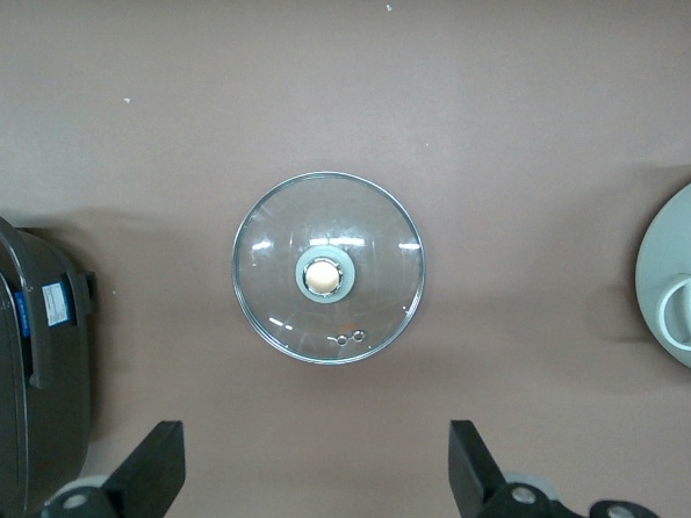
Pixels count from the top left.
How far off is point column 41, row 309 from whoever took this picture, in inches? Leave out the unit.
18.1
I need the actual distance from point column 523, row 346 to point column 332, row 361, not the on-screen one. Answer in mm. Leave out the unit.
237
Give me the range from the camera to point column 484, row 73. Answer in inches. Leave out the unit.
20.6
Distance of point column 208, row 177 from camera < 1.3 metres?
yes
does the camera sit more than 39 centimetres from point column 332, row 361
yes
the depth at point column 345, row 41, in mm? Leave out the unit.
530
